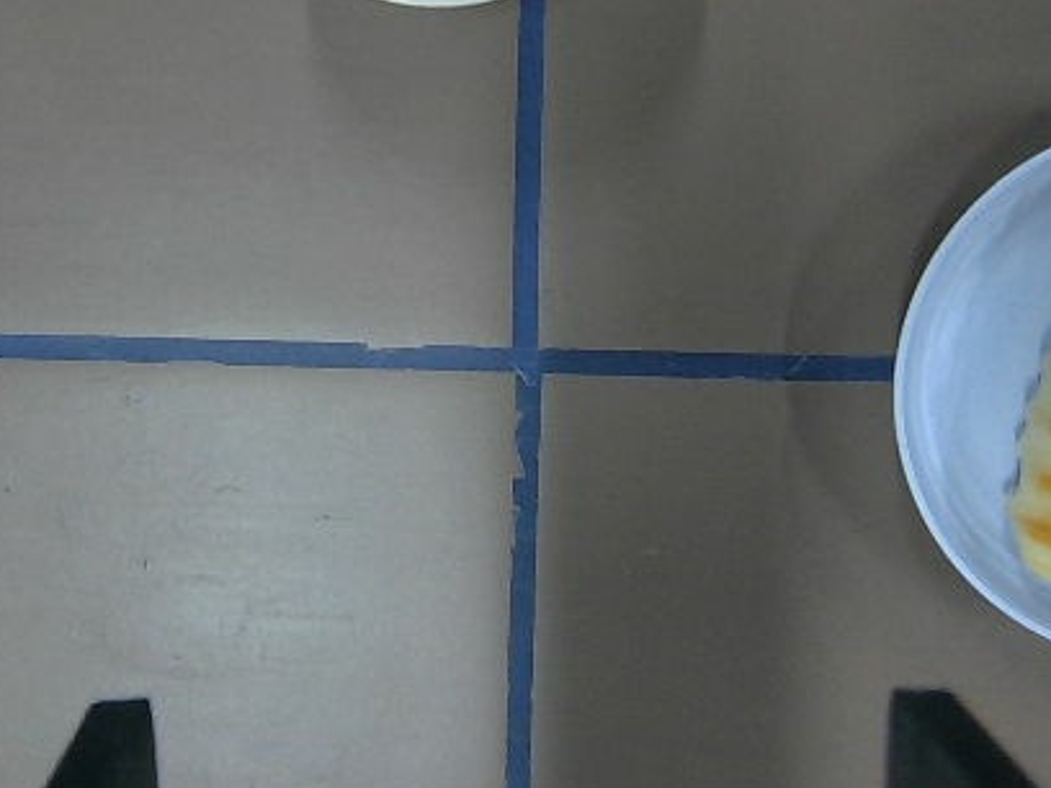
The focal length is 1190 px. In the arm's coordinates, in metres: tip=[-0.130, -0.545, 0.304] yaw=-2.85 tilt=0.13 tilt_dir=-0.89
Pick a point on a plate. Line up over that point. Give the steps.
Plate: pixel (985, 312)
Where the gripper would land: (501, 440)
Offset right in the picture ≈ 0.185 m
Offset up in the picture ≈ 0.046 m
Picture right, in the arm's axes = (cos(yaw), sin(yaw)) = (cos(-2.85), sin(-2.85)) = (-0.958, -0.287)
Picture up, in the arm's axes = (-sin(yaw), cos(yaw)) = (0.287, -0.958)
Move = offset right × picture right + offset up × picture up = 0.185 × (-0.958, -0.287) + 0.046 × (0.287, -0.958) = (-0.164, -0.097) m
New position = tip + move = (-0.130, -0.545) + (-0.164, -0.097) = (-0.294, -0.642) m
Length of the move = √((-0.164)² + (-0.097)²) = 0.191 m
Lined up to begin with (within 0.02 m)? 0.191 ≥ 0.02, so no
